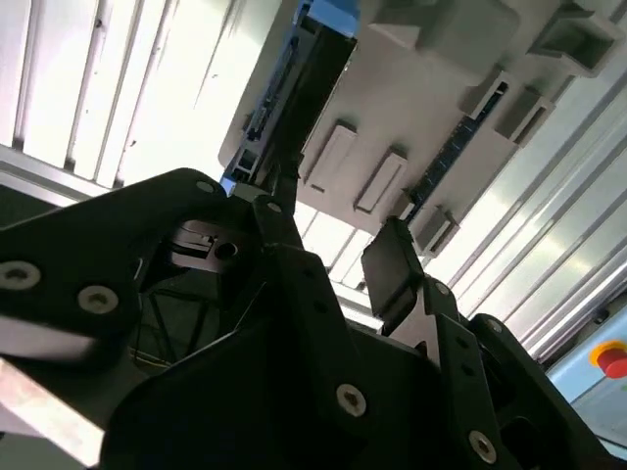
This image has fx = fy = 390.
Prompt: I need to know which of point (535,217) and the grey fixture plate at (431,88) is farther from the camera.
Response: point (535,217)

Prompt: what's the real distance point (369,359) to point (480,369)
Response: approximately 26 mm

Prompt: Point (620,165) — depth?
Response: approximately 326 mm

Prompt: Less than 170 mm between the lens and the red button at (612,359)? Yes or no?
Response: no

